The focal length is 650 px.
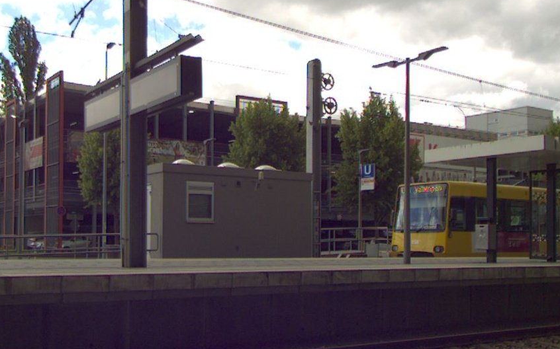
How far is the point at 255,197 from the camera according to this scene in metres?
19.4

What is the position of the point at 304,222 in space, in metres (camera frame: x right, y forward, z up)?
(0.72, 20.48, -1.43)

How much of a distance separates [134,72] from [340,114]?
1501 inches

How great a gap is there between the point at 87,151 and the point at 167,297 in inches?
1037

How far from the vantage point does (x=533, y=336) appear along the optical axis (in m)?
11.2

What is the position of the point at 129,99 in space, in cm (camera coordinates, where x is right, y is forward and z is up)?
(-233, 995, 113)

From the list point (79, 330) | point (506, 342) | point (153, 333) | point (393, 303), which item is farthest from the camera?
point (393, 303)

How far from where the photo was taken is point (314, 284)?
962cm

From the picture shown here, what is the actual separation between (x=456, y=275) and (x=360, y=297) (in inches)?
69.7

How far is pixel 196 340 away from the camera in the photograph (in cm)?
898

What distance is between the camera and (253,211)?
19.3 m

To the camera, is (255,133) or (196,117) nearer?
(255,133)

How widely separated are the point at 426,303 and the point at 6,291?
7845 millimetres

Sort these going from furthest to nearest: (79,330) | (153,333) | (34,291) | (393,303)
(393,303)
(153,333)
(79,330)
(34,291)

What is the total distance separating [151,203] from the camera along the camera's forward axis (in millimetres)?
17710

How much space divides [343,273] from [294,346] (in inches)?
74.1

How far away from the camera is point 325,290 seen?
34.8ft

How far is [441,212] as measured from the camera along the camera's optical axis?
23834 millimetres

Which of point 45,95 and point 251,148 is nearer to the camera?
point 251,148

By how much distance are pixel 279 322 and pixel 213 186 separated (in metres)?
8.91

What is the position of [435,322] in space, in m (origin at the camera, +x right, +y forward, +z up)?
(2.70, 12.03, -2.54)

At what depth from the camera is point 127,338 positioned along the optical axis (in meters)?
8.29

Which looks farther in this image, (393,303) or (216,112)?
(216,112)
